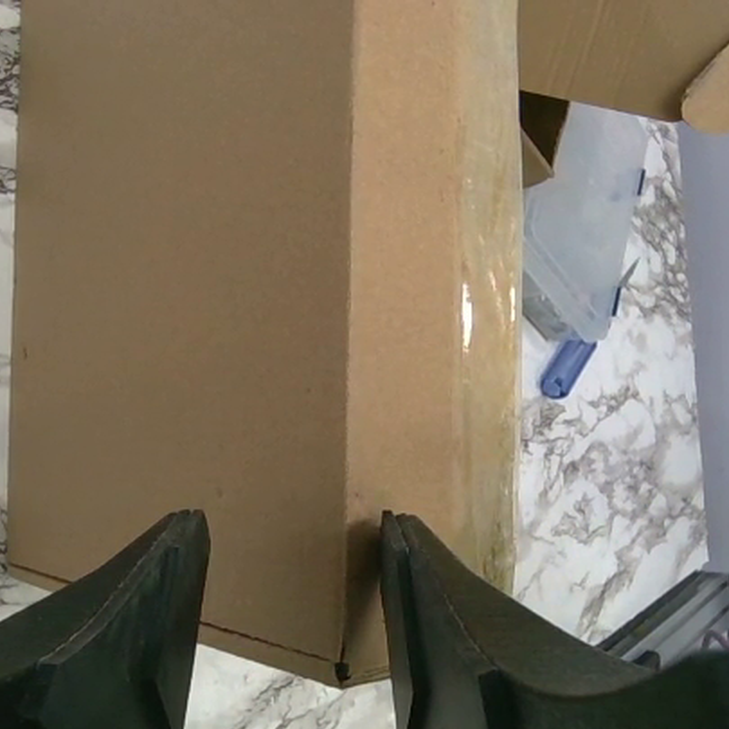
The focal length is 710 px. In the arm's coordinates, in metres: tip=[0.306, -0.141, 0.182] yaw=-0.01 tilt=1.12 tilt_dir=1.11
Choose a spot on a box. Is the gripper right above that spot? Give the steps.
Box: pixel (267, 315)
Where the gripper would land: (222, 525)
Error right in the image ≈ 0.004 m
Error up in the image ≈ 0.049 m
Image right, in the arm's axes = (cos(yaw), sin(yaw)) = (cos(-0.01), sin(-0.01)) = (1.000, -0.010)
Image up, in the arm's axes = (-sin(yaw), cos(yaw)) = (0.010, 1.000)
Move = error right · image right + error up · image up = 0.004 · (1.000, -0.010) + 0.049 · (0.010, 1.000) = (0.004, 0.049) m
Target = tip + move = (0.306, -0.141) + (0.004, 0.049) = (0.310, -0.092) m
Distance to move = √(0.004² + 0.049²) = 0.049 m
Lined up (within 0.02 m)? 0.049 ≥ 0.02, so no
